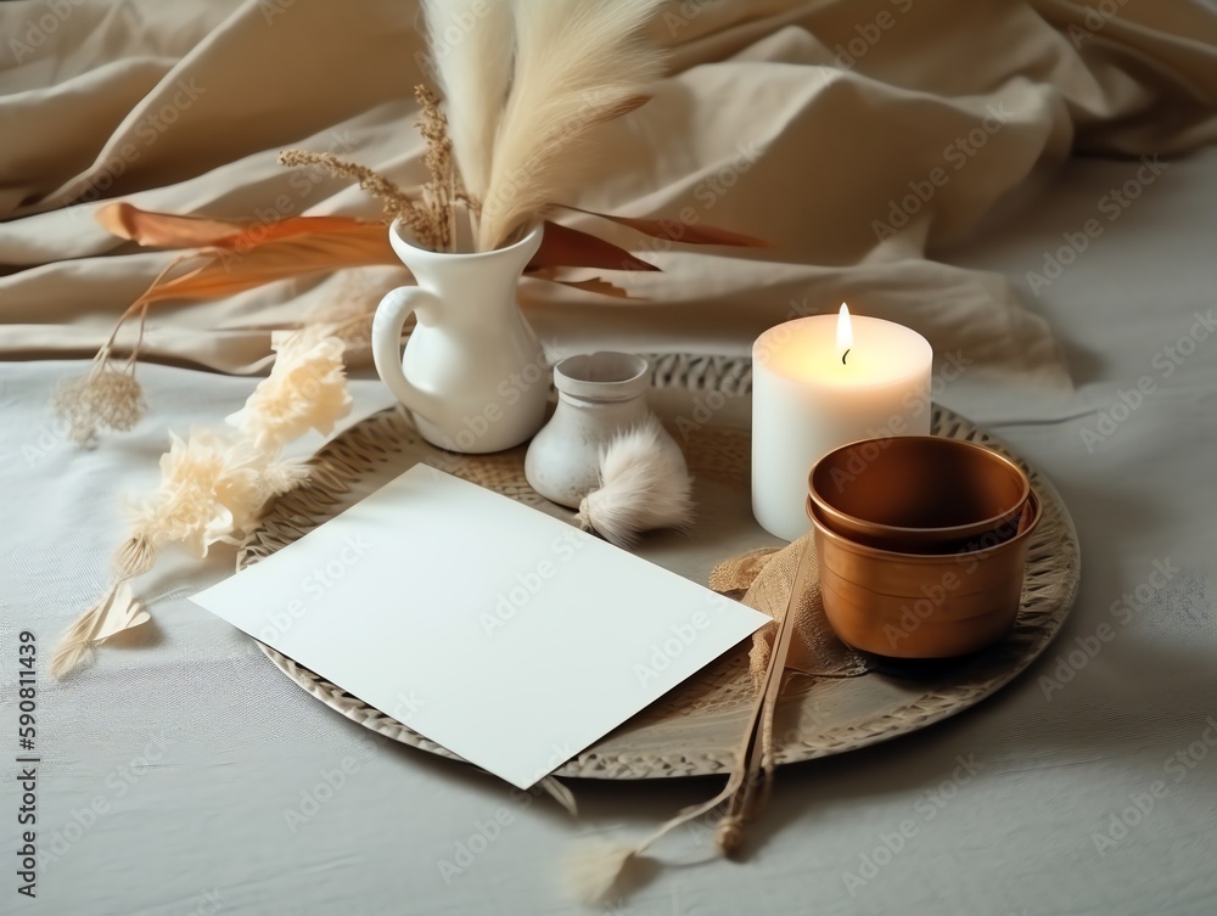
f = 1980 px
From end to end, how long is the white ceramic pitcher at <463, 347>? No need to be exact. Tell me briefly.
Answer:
Roughly 11 cm.
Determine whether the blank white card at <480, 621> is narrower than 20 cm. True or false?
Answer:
true
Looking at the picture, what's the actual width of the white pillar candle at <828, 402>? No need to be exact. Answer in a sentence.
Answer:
That'd be about 6 cm.
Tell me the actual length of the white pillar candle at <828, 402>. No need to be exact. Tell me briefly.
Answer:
About 10 cm.
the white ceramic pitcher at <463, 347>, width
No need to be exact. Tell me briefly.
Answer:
7 cm, roughly.
